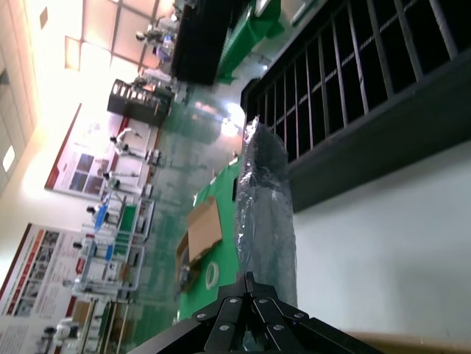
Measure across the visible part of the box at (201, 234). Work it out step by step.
Actual size ≈ 43.1 cm
Edges: (184, 292), (213, 197)
Size in pixels = √((213 − 184)² + (292 − 197)²) = 99 px
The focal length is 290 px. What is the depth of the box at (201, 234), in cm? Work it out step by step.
Distance from the camera = focal length × actual size / size in pixels = 290 × 43.1 / 99 = 126.3 cm
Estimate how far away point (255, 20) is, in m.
1.559
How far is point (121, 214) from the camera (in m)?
6.173
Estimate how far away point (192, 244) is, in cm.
122.3
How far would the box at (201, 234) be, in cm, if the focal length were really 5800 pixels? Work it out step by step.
Distance from the camera = focal length × actual size / size in pixels = 5800 × 43.1 / 99 = 2525.1 cm
